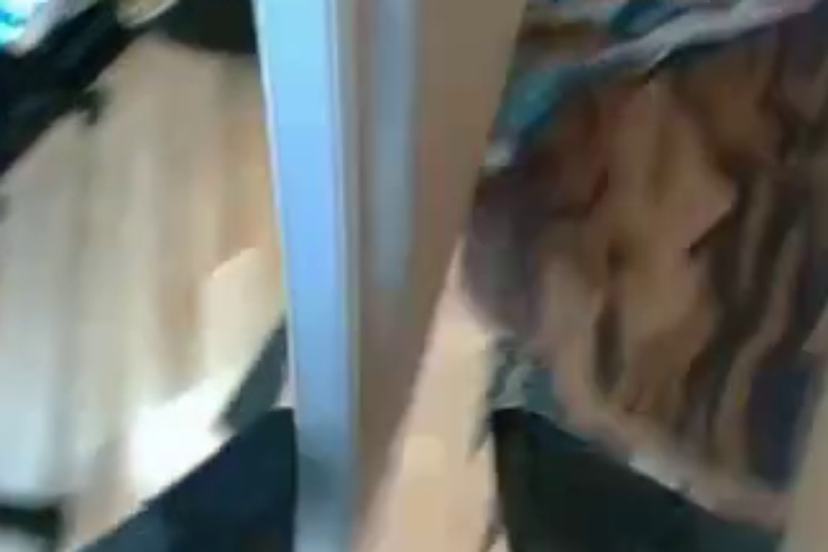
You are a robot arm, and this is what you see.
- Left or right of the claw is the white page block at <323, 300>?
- left
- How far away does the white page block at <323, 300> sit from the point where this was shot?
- 8.8 cm
